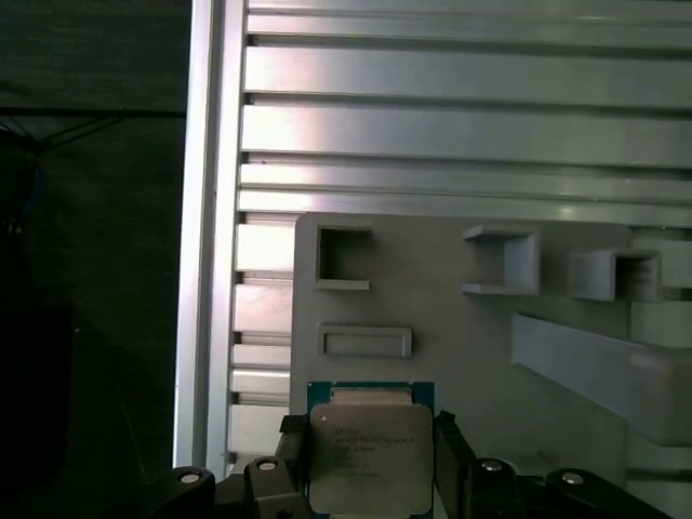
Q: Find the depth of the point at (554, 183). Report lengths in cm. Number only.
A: 28.3
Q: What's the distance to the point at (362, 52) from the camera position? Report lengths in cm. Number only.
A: 28.6
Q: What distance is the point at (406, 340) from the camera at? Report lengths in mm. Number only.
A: 263
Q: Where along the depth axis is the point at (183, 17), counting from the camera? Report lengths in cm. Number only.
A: 115.5
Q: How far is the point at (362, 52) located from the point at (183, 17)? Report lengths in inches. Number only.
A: 43.8
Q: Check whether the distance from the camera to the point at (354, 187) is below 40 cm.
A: Yep.
